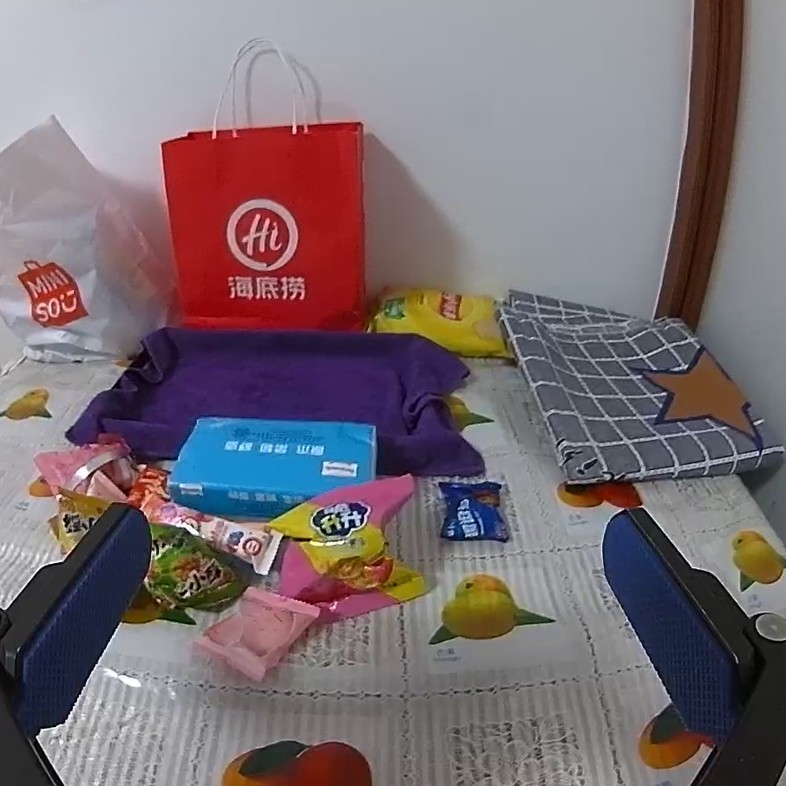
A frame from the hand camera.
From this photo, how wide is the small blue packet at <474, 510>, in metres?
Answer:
0.047 m
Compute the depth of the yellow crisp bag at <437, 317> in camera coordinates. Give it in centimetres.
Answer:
66.0 cm
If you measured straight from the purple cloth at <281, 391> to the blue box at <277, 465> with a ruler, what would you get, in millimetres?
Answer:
196 mm
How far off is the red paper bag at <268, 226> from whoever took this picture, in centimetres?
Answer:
58.2 cm
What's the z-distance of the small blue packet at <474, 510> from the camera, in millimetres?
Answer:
399 mm
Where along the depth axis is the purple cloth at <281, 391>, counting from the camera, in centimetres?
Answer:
57.5 cm
